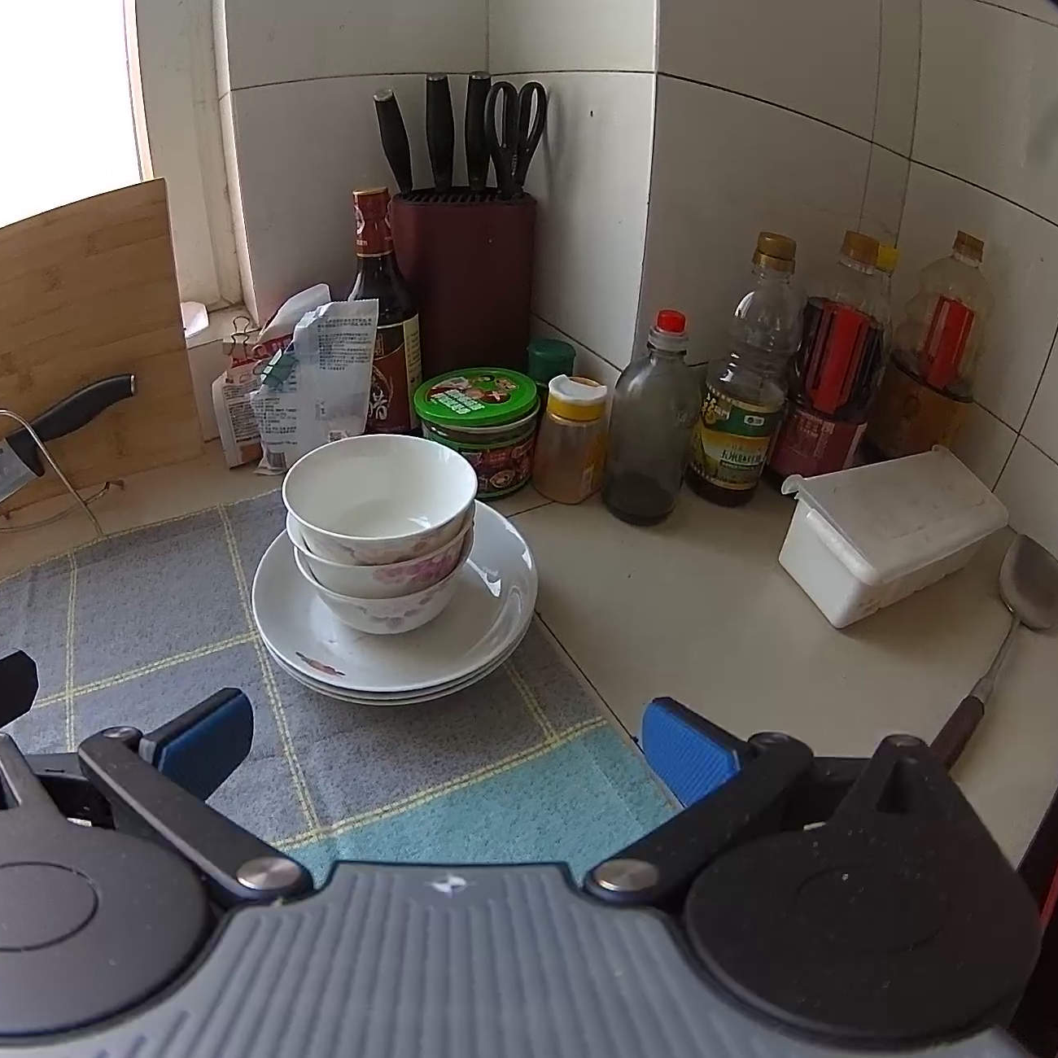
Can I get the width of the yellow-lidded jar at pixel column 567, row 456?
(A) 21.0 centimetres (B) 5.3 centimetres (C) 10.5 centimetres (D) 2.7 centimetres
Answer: (B)
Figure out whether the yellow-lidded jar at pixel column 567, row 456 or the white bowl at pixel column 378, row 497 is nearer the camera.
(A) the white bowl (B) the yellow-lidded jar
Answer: (A)
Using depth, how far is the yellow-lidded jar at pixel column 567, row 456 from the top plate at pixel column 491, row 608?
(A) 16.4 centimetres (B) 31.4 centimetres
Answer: (A)
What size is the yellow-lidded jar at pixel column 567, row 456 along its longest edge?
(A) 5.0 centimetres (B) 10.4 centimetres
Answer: (B)
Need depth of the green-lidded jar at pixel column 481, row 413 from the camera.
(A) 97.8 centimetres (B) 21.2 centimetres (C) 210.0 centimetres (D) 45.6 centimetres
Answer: (D)
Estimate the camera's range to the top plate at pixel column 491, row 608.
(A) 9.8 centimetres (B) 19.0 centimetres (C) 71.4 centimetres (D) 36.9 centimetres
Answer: (D)
